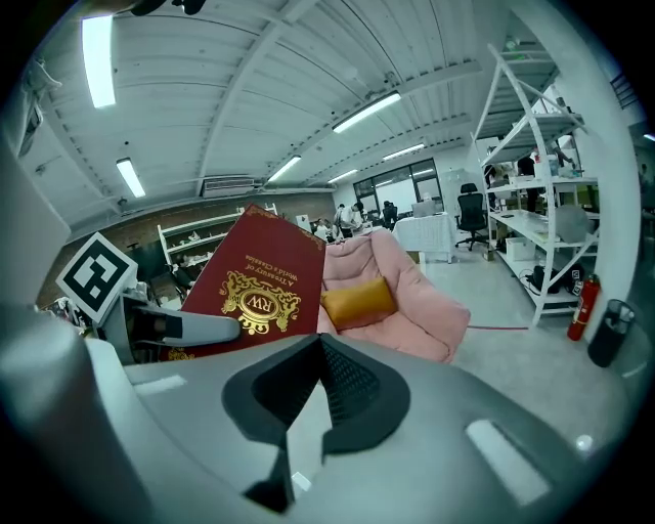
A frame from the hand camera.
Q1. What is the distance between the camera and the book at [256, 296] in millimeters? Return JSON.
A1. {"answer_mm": 186}

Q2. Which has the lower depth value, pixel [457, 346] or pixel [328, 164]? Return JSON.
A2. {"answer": "pixel [457, 346]"}

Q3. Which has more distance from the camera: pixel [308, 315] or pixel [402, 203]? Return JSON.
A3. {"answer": "pixel [402, 203]"}

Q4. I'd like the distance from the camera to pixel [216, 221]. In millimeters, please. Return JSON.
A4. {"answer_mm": 3336}

